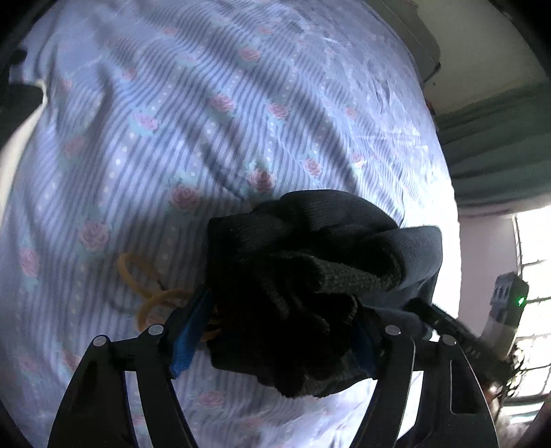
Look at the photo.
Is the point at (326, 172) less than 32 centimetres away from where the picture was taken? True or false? true
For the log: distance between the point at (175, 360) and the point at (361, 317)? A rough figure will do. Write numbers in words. eight centimetres
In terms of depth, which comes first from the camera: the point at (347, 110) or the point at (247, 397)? the point at (247, 397)
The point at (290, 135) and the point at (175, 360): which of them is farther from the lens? the point at (290, 135)
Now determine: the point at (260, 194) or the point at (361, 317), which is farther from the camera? the point at (260, 194)
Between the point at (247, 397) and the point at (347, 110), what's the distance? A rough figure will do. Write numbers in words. thirty-three centimetres
